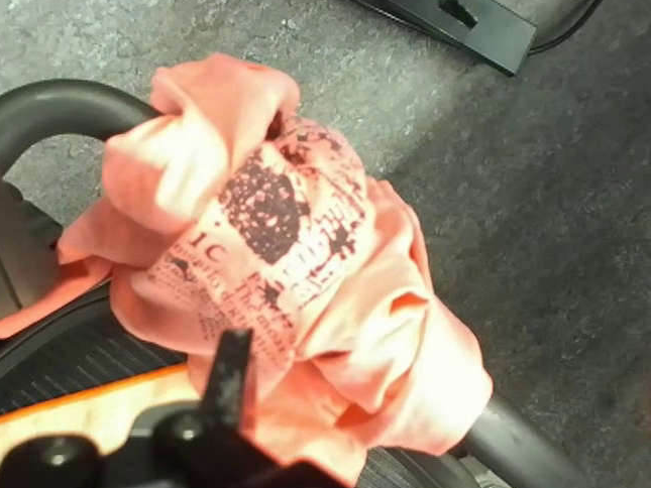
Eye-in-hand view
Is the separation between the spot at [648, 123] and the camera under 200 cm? Yes.
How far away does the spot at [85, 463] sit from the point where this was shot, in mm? Around 104 mm.
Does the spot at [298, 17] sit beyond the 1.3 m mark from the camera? No.
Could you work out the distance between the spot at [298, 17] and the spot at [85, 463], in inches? Around 37.3 in.
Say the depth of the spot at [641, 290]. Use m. Around 1.059 m.
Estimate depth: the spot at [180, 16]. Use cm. Around 98.9 cm.
